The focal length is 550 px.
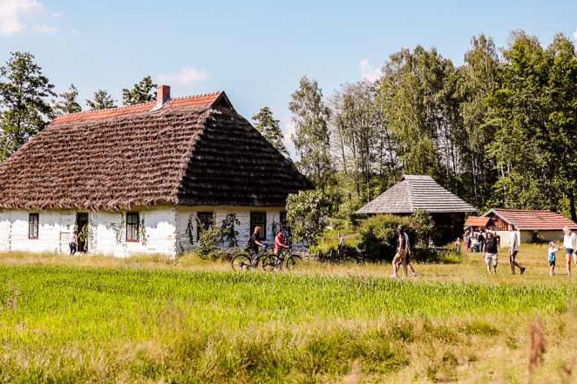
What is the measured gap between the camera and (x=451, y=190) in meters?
46.8

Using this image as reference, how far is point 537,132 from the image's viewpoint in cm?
3801

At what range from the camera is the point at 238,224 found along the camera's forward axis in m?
26.4

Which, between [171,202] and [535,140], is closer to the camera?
[171,202]

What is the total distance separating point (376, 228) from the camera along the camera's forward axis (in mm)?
22727

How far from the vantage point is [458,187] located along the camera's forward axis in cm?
4666

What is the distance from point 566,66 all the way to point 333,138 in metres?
19.7

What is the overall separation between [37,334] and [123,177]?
19097mm

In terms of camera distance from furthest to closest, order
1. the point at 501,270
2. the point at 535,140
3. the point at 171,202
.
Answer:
the point at 535,140 → the point at 171,202 → the point at 501,270

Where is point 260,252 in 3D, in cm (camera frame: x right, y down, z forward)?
(-100, 220, 2058)

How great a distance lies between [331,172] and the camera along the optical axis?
4870 cm

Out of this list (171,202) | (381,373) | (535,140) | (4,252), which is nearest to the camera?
(381,373)

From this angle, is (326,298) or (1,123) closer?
(326,298)

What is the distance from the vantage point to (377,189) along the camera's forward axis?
156 ft

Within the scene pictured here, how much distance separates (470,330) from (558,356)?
2.32 metres

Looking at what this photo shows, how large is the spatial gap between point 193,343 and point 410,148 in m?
39.8

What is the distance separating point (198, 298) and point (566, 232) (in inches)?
515

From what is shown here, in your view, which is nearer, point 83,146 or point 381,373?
point 381,373

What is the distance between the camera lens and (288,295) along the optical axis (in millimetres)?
12799

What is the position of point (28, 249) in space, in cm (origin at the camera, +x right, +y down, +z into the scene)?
(-1328, 289, 3009)

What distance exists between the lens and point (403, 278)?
16308 millimetres

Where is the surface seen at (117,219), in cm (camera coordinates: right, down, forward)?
(-792, 125, 2681)

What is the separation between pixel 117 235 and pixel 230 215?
5343 mm
